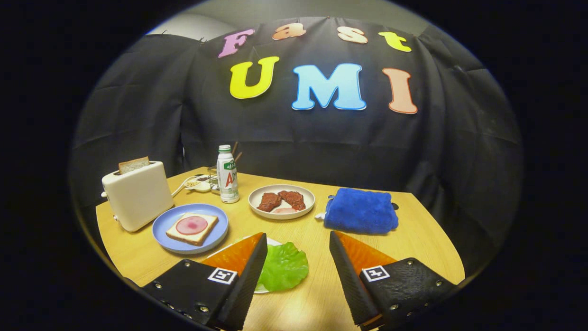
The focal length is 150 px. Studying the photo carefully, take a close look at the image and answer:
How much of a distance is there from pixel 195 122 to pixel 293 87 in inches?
26.51

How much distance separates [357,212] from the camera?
32.2 centimetres

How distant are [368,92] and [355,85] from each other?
7.5 cm

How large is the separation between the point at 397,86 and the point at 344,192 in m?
0.669

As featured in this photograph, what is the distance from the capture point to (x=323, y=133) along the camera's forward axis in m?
0.678

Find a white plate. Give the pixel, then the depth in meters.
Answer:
[273,242], 0.278 meters

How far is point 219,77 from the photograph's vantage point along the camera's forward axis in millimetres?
731

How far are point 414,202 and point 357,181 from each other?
1.008 feet

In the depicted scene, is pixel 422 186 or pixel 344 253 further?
pixel 422 186

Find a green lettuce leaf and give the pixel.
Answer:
[283,266]

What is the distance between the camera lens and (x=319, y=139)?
0.686m

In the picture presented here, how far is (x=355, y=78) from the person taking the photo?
57.2 centimetres

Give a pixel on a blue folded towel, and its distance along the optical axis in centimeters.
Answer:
[361,211], 32.3 centimeters

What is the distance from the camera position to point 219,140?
805 millimetres

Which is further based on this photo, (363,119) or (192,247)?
(363,119)

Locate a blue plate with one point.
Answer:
(164, 224)

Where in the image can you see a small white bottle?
(227, 175)

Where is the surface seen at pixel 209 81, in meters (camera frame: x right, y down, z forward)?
(-0.559, -0.638, 0.742)

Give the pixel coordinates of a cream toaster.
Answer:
[136,195]

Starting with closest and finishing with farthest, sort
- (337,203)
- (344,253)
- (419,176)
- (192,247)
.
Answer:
1. (344,253)
2. (192,247)
3. (337,203)
4. (419,176)

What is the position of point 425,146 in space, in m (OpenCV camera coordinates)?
(0.676, -0.122, 0.556)

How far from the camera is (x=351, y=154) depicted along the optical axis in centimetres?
66.4

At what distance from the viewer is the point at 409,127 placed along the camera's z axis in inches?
22.09
